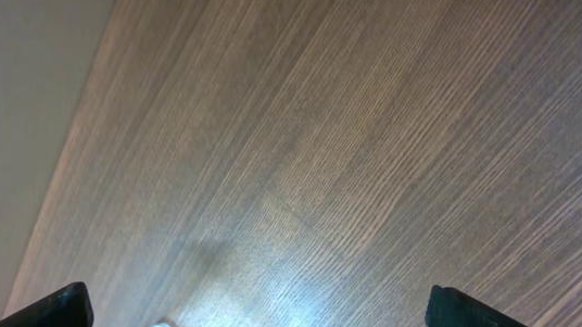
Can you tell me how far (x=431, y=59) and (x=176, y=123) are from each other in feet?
0.83

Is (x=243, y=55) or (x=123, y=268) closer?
(x=243, y=55)

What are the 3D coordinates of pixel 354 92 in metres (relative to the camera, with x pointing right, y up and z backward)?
(0.052, 0.058, -0.297)

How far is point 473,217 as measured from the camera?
0.27 m

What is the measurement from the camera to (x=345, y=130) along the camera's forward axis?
0.30 metres

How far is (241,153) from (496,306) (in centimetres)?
24.1

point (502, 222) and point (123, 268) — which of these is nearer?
point (502, 222)

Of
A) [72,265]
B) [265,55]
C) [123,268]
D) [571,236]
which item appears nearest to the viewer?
[571,236]

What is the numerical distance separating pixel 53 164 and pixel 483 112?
19.90 inches

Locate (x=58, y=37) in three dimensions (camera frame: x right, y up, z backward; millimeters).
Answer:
(-264, 143, -382)

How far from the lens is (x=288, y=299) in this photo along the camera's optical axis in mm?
325

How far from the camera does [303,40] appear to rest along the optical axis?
0.31 metres

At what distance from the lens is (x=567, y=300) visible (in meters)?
0.24

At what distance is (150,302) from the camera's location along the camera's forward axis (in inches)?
15.56

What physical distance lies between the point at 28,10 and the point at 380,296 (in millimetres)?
440

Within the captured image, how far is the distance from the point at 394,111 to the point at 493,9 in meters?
0.10

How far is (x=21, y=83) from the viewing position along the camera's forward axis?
37.8 cm

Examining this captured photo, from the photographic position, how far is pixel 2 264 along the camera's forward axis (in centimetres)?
48.4

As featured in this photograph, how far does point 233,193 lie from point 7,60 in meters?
0.28

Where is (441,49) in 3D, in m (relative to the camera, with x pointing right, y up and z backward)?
(0.112, 0.085, -0.271)

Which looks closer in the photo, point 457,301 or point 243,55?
point 457,301

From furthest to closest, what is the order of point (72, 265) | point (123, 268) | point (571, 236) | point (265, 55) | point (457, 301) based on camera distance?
point (72, 265), point (123, 268), point (265, 55), point (571, 236), point (457, 301)

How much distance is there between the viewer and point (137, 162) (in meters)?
0.40
